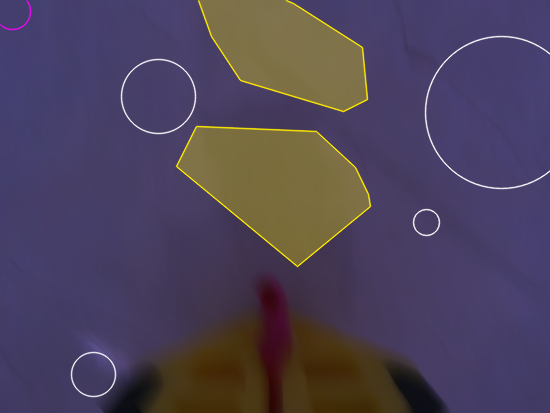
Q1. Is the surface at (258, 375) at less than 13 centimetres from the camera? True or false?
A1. True

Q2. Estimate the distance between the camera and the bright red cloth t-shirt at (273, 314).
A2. About 7.8 centimetres

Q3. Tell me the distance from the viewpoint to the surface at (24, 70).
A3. About 8.1 centimetres

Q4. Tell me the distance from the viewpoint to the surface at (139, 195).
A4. About 8.8 centimetres

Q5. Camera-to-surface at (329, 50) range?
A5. About 8.3 centimetres

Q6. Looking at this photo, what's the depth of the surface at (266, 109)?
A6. About 8.5 centimetres

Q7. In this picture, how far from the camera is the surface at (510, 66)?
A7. About 8.5 centimetres

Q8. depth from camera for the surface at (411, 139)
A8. About 8.8 centimetres

